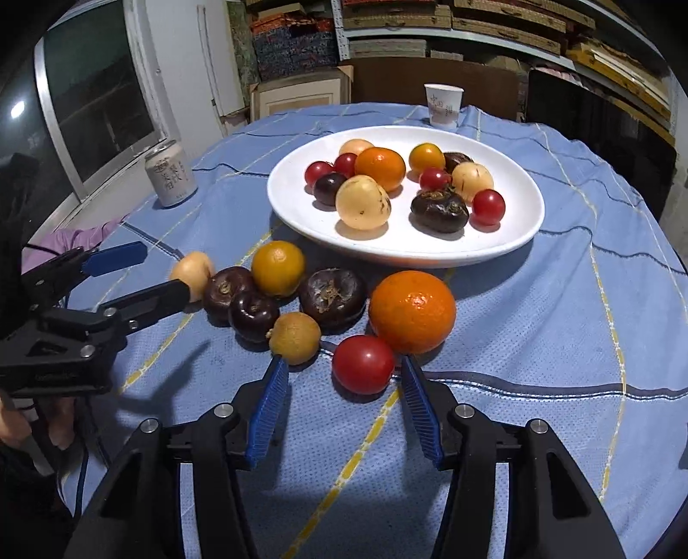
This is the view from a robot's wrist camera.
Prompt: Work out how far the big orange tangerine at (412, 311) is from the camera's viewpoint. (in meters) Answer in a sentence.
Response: The big orange tangerine at (412, 311) appears at a camera distance of 0.121 meters.

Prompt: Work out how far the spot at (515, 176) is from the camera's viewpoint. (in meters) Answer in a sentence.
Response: The spot at (515, 176) appears at a camera distance of 0.213 meters.

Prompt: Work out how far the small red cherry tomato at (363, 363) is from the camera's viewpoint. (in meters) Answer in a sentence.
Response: The small red cherry tomato at (363, 363) appears at a camera distance of 0.118 meters.

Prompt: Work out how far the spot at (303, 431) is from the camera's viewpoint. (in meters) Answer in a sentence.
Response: The spot at (303, 431) appears at a camera distance of 0.120 meters.

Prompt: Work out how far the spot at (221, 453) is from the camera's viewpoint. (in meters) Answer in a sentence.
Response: The spot at (221, 453) appears at a camera distance of 0.056 meters.

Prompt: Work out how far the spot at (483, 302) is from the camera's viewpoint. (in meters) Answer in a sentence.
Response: The spot at (483, 302) appears at a camera distance of 0.158 meters.

